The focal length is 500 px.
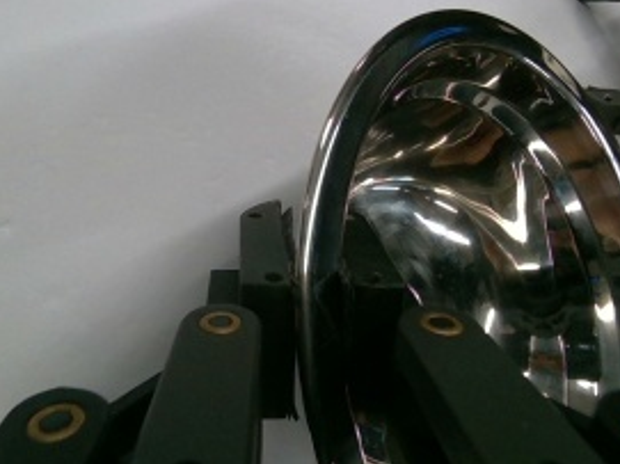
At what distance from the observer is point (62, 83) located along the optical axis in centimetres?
12.4

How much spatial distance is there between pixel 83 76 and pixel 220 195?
50 millimetres

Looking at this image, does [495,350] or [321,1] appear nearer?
[495,350]

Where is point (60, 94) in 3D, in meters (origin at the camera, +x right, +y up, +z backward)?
(-0.066, 0.036, -0.124)

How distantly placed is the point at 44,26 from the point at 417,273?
128mm

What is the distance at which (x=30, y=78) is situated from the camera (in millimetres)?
120

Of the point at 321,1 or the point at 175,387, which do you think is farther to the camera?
the point at 321,1

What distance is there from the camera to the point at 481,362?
6.7cm

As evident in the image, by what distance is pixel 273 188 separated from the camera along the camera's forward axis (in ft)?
0.514

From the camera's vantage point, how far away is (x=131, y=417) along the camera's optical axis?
0.065m

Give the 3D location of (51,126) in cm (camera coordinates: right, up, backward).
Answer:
(-6.7, 2.7, -12.1)

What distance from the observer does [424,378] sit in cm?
6.5

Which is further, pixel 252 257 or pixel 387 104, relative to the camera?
pixel 387 104

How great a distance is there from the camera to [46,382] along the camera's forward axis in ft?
0.369

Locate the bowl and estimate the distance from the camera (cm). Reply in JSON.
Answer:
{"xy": [504, 241], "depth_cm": 17.5}

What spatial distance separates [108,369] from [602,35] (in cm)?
31.7

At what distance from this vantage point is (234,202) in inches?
5.83

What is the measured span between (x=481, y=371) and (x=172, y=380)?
39 millimetres
